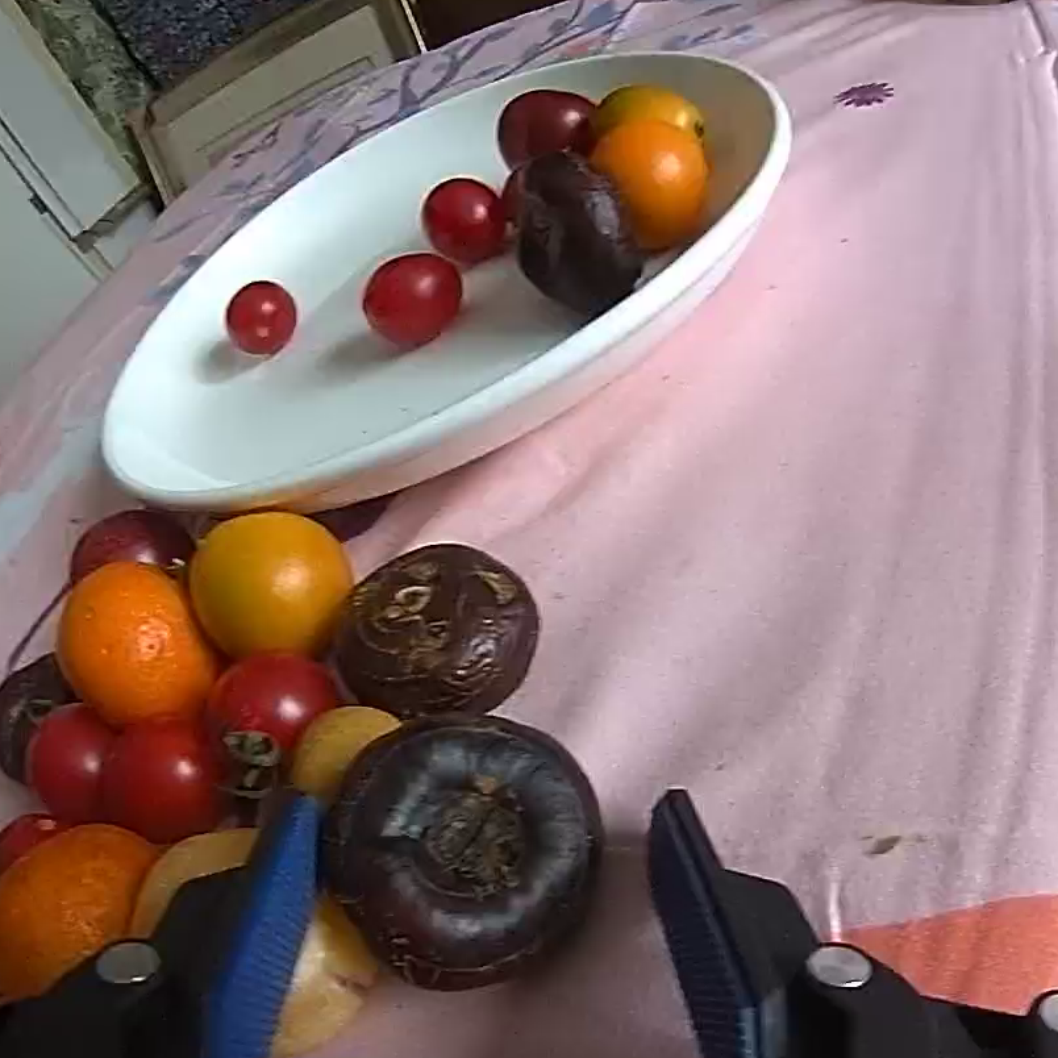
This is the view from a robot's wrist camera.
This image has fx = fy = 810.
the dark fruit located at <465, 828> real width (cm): 4.1
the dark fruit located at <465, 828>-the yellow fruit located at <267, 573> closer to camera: dark fruit
